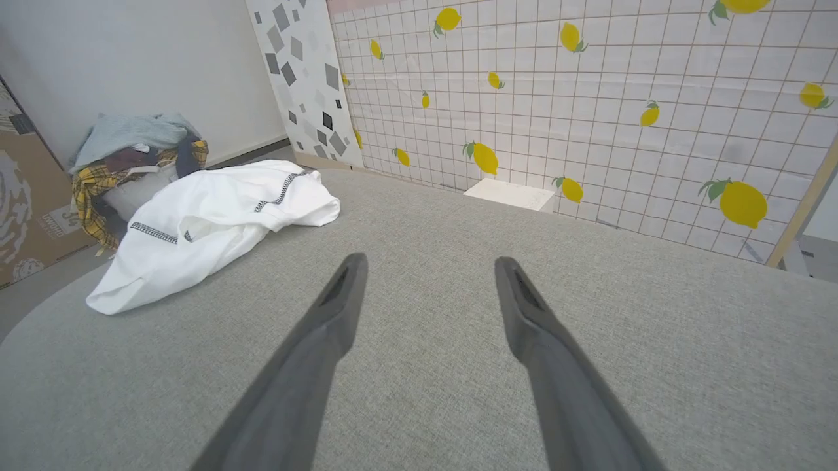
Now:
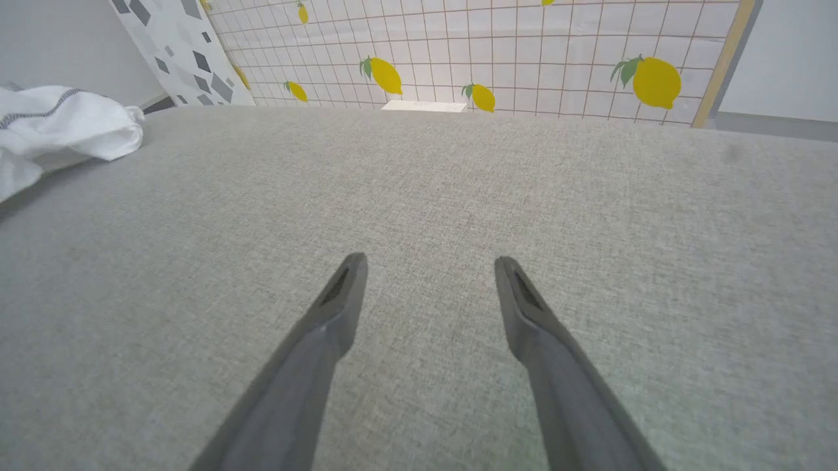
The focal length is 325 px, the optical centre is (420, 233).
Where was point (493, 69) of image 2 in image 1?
[586, 168]
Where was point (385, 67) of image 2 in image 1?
[486, 151]
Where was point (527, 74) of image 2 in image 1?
[617, 178]
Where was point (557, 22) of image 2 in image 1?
[653, 140]
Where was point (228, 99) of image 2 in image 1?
[340, 153]
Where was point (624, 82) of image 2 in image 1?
[711, 199]
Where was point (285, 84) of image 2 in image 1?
[394, 150]
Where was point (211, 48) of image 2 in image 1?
[339, 113]
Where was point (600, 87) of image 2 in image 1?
[687, 199]
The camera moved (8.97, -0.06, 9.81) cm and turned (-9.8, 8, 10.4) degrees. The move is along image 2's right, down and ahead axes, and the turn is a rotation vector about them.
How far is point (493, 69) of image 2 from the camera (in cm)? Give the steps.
Same point in image 1: (586, 168)
Lens distortion: small
Without the rotation = (586, 168) rotated by (9.8, -8, -10.4) degrees = (521, 88)
Parallax in x = 521 - 493 = 28 px
Pixels from centre = 521 - 420 = 101 px
Depth = (focal length * move right - pixels from centre * move ahead) / parallax = (325 * 8.97 - 101 * 9.81) / 28 = (2915.25 - 990.81) / 28 = 1924.44 / 28 = 68.7 cm
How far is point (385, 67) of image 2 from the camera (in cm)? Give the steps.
Same point in image 1: (486, 151)
Lens distortion: small
Without the rotation = (486, 151) rotated by (9.8, -8, -10.4) degrees = (421, 83)
Parallax in x = 421 - 385 = 36 px
Pixels from centre = 421 - 420 = 1 px
Depth = (focal length * move right - pixels from centre * move ahead) / parallax = (325 * 8.97 - 1 * 9.81) / 36 = (2915.25 - 9.81) / 36 = 2905.44 / 36 = 80.7 cm
